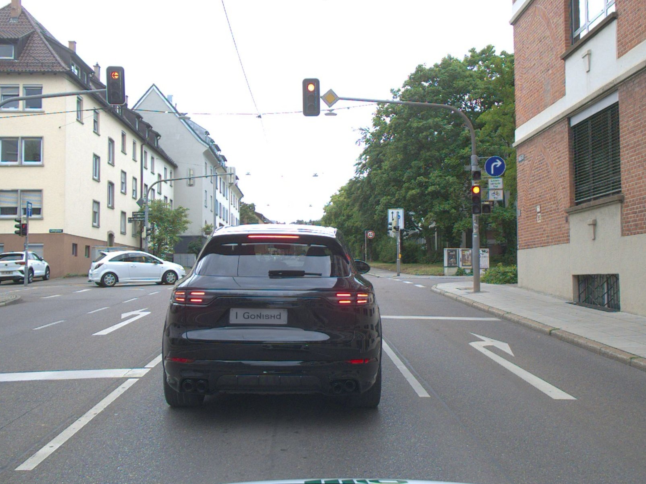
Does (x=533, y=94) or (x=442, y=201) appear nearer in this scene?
(x=533, y=94)

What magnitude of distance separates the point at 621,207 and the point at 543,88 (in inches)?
217

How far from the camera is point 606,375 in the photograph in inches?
311

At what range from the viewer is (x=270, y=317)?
5.28 m

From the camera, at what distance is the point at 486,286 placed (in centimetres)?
2087

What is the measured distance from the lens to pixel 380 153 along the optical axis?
51.5 metres

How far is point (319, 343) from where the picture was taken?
5.34 metres

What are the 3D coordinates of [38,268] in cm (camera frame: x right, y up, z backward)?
(-1467, -132, -3358)

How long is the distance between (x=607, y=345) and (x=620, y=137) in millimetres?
5961

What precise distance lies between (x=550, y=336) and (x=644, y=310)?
9.28ft

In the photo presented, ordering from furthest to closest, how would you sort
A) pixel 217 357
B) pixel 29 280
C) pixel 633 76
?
1. pixel 29 280
2. pixel 633 76
3. pixel 217 357

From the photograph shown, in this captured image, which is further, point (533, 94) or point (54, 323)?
point (533, 94)

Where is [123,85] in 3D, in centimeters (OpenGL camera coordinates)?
(-580, 435, -1894)

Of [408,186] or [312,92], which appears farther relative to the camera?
[408,186]

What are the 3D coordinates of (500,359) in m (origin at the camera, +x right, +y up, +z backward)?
(2.41, -1.52, -8.85)

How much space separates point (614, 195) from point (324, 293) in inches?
423

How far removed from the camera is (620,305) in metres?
13.9

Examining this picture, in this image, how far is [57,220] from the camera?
3680 cm

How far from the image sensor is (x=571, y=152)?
1611 cm

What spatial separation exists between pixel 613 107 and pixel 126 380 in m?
11.9

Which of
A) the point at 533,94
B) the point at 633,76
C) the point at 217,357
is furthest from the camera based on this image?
the point at 533,94

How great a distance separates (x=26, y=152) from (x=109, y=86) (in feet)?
69.7

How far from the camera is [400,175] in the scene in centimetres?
4365
